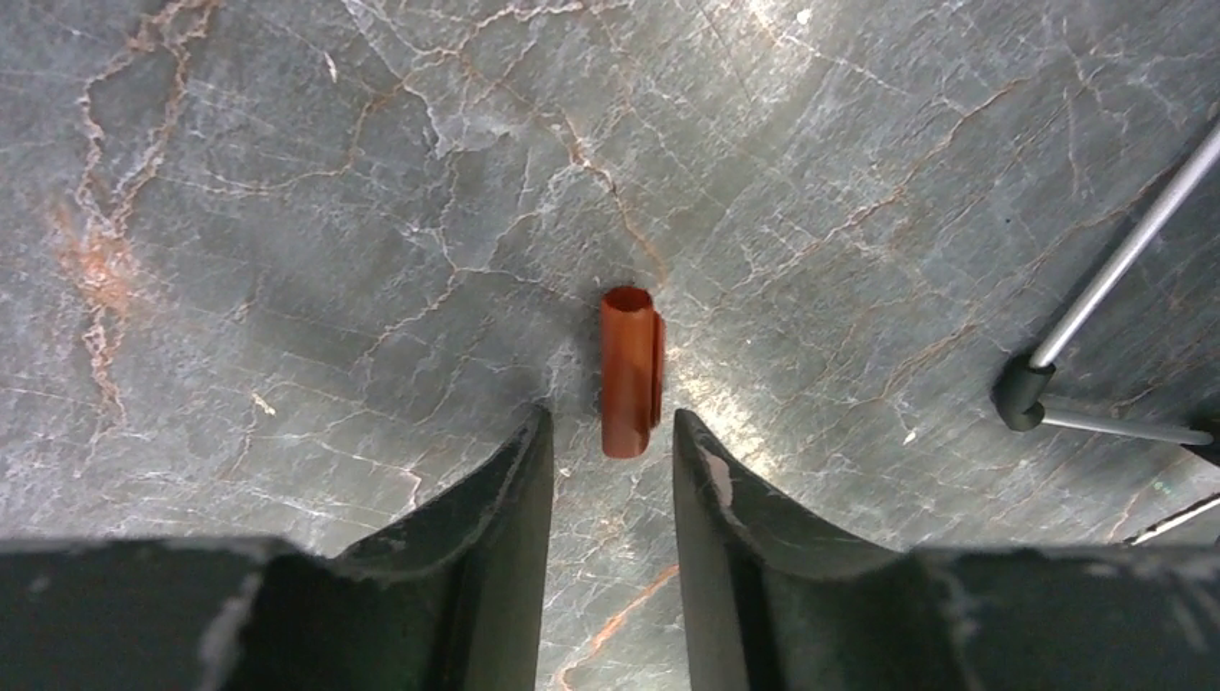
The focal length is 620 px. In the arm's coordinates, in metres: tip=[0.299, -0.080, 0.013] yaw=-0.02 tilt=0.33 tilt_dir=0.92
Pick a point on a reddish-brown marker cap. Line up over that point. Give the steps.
Reddish-brown marker cap: pixel (633, 327)
Spot straight below the gripper: (611, 425)
Offset right in the image: about 0.004 m
Offset up in the image: about 0.029 m
Image right, in the arm's axes = (cos(yaw), sin(yaw)) = (cos(-0.02), sin(-0.02)) = (1.000, -0.020)
Image up, in the arm's axes = (-sin(yaw), cos(yaw)) = (0.020, 1.000)
Move = offset right * image right + offset up * image up = 0.004 * (1.000, -0.020) + 0.029 * (0.020, 1.000) = (0.005, 0.029) m
Target = tip + move = (0.299, -0.080) + (0.005, 0.029) = (0.304, -0.051) m
Length of the move = sqrt(0.005^2 + 0.029^2) = 0.029 m
Lined up to begin with (within 0.02 m)? 0.029 >= 0.02, so no
